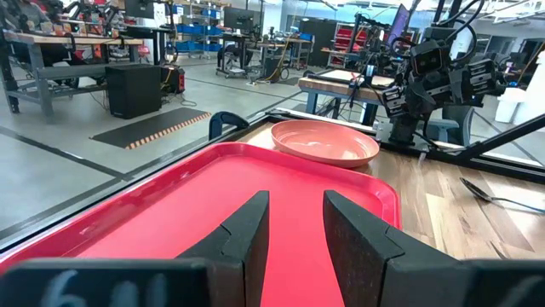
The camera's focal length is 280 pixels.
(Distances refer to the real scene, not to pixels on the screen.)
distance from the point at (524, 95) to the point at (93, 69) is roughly 558 cm
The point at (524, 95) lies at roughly 363 cm from the camera.
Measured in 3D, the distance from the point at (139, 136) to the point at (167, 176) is 283 cm.
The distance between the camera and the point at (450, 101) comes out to 50 cm.
